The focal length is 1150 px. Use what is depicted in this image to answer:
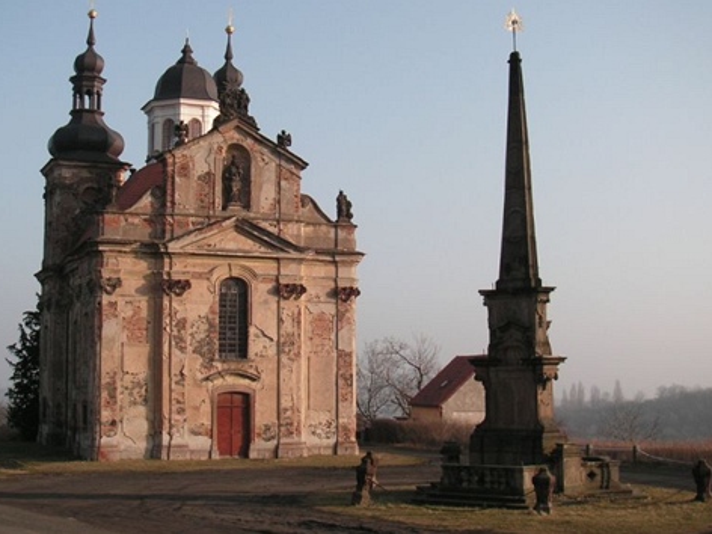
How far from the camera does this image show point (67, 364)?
46.7 meters

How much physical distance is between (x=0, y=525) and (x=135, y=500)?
5632mm

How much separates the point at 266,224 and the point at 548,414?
62.8ft

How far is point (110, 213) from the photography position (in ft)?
131

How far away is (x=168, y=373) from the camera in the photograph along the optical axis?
39821 mm

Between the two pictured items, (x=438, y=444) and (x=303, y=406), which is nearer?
(x=303, y=406)

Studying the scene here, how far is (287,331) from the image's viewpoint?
137 feet

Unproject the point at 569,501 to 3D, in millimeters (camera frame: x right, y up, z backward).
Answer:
(4414, -4851, -23760)

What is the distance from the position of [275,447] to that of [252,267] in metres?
6.49

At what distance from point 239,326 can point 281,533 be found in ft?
69.8

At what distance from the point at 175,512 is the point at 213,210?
1855 centimetres

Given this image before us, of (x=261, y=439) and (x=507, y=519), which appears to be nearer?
(x=507, y=519)

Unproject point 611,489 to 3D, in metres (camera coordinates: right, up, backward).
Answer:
(5.64, -4.91, -25.34)

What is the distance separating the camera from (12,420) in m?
55.4

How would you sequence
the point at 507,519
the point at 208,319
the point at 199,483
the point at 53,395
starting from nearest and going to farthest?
the point at 507,519 → the point at 199,483 → the point at 208,319 → the point at 53,395

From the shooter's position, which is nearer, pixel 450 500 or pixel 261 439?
pixel 450 500

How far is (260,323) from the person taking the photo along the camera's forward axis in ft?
136

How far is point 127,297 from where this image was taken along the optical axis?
3995 cm

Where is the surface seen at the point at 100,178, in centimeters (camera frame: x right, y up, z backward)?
(-1064, 367, -4783)

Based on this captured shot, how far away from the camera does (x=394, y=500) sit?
25624 mm

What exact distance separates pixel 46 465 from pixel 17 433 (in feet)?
59.4

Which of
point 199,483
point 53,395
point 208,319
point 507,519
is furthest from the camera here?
point 53,395

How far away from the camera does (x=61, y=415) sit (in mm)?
47328
